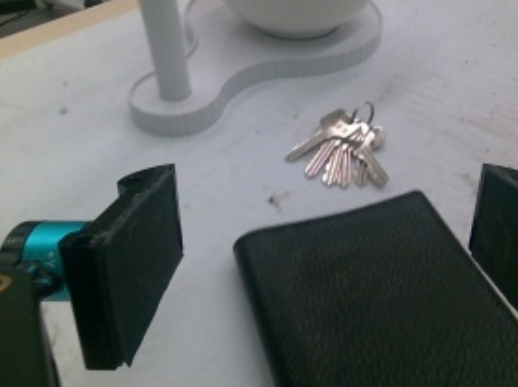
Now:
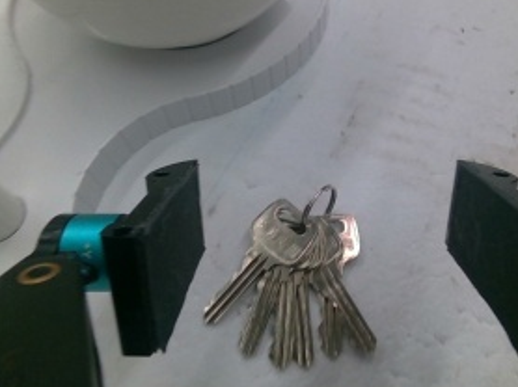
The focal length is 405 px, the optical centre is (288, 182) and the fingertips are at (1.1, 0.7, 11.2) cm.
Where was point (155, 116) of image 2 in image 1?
[269, 66]
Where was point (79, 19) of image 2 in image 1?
[238, 3]
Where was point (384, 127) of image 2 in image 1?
[408, 97]
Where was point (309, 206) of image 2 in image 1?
[356, 111]
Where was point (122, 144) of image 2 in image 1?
[247, 76]
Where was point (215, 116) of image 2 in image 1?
[302, 76]
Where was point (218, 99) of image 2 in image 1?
[308, 64]
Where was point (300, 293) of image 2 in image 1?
[345, 155]
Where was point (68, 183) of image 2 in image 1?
[215, 85]
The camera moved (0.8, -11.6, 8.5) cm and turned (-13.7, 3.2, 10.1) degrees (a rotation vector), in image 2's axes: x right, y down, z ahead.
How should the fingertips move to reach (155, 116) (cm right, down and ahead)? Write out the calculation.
Match in image 1: (269, 66)
Lens distortion: small
With the camera's turn undone = (269, 66) rotated by (13.7, -3.2, -10.1) degrees = (212, -41)
Shift in y = -41 − 116 = -157 px
Pixels from centre = -41 − 182 = -223 px
Depth = (focal length × move down − pixels from centre × move ahead) / shift = (405 × (-11.6) − (-223) × 8.5) / (-157) = (-4698 − (-1895.5)) / (-157) = -2802.5 / (-157) = 17.9 cm
Right of the camera = (x − centre x) × depth / focal length = (155 − 288) × 17.9 / 405 = -5.9 cm
Down from the camera = (y − centre y) × depth / focal length = (116 − 182) × 17.9 / 405 = -2.9 cm
Offset = (right, down, depth) − fingertips = (-5.9, -2.9, 17.9) − (1.1, 0.7, 11.2) = (-7.0, -3.6, 6.7) cm
Would the fingertips close on that exact spot? no
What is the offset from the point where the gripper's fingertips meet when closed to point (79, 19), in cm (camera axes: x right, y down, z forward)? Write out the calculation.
Match in image 1: (238, 3)
Lens distortion: small
With the camera's turn undone = (238, 3) rotated by (13.7, -3.2, -10.1) degrees = (160, -115)
Shift in y = -115 − 19 = -134 px
Pixels from centre = -115 − 182 = -297 px
Depth = (focal length × move down − pixels from centre × move ahead) / shift = (405 × (-11.6) − (-297) × 8.5) / (-134) = (-4698 − (-2524.5)) / (-134) = -2173.5 / (-134) = 16.2 cm
Right of the camera ≈ -8.4 cm
Down from the camera ≈ -6.7 cm
Offset = (right, down, depth) − fingertips = (-8.4, -6.7, 16.2) − (1.1, 0.7, 11.2) = (-9.5, -7.4, 5.0) cm
Would the fingertips close on that exact spot? no
